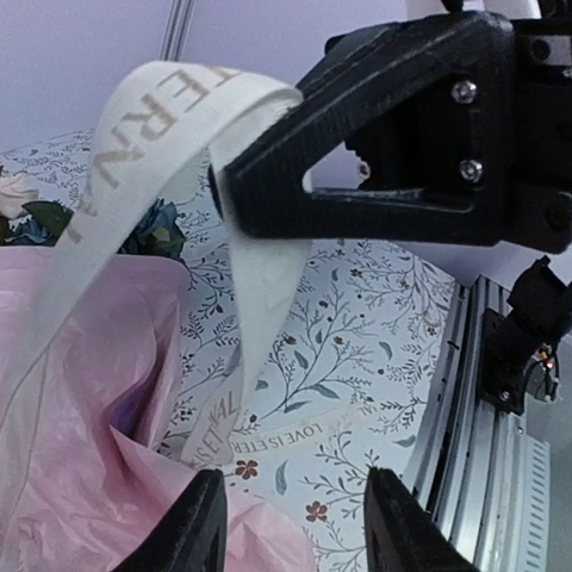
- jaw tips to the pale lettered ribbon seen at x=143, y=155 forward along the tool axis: 0.5 in
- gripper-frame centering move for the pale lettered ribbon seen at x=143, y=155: left by 1.1 in, up by 3.1 in
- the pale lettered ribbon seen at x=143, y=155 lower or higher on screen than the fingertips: higher
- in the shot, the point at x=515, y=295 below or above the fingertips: above
